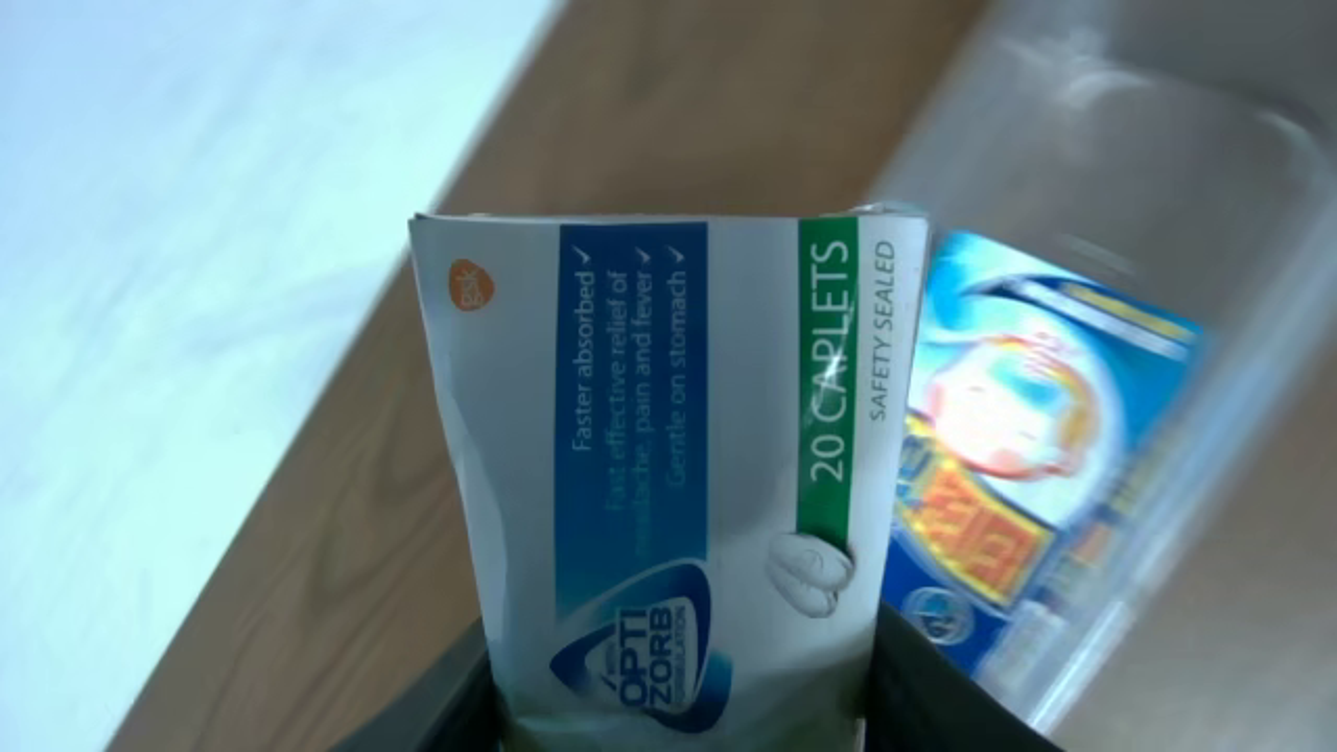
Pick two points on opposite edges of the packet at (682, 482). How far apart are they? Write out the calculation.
Physical span ~ 4.2 cm
Edges: (459, 484), (894, 482)
Span in pixels = sqrt((894 - 459)**2 + (484 - 482)**2) = 435 px
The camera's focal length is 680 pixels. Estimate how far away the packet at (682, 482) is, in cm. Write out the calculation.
Distance = focal length * physical span / span in pixels = 680 * 4.2 / 435 = 6.6 cm
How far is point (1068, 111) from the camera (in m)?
0.322
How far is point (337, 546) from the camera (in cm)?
44.2
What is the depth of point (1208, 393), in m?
0.273
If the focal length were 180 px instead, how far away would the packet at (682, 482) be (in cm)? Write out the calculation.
Distance = focal length * physical span / span in pixels = 180 * 4.2 / 435 = 1.7 cm
